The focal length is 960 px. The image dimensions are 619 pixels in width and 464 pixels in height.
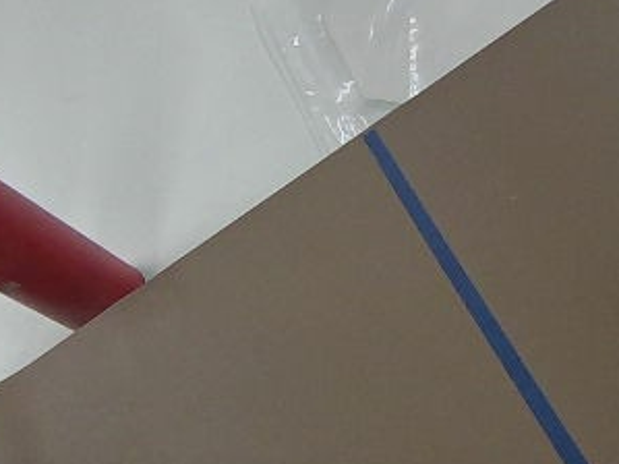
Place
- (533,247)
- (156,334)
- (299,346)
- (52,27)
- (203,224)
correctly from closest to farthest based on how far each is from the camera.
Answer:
1. (533,247)
2. (299,346)
3. (156,334)
4. (203,224)
5. (52,27)

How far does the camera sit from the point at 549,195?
54.1 cm

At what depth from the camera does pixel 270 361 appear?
0.578 m

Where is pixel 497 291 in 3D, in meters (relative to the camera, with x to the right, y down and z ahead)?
(0.105, 0.033, 0.530)

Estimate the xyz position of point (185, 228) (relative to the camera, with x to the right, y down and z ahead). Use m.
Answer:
(-0.098, -0.003, 0.787)

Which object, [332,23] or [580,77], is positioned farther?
[332,23]

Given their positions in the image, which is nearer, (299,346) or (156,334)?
(299,346)

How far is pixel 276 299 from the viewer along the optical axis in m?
0.595

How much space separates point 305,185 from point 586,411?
0.236m

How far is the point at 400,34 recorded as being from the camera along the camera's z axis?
0.775m

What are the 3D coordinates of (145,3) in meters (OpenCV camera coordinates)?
(-0.152, -0.215, 0.930)

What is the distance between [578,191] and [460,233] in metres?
0.073

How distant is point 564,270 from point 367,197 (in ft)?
0.450

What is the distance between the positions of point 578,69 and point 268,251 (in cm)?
22.3

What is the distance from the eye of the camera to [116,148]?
0.862 metres

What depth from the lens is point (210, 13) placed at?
88.6 cm

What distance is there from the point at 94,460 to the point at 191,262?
0.134 meters

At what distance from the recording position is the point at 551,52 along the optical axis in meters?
0.581

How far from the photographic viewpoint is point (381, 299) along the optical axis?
562 mm

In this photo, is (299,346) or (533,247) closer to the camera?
(533,247)

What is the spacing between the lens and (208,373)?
593 mm

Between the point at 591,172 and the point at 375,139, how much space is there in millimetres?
144

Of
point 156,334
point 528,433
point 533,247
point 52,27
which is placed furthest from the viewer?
point 52,27
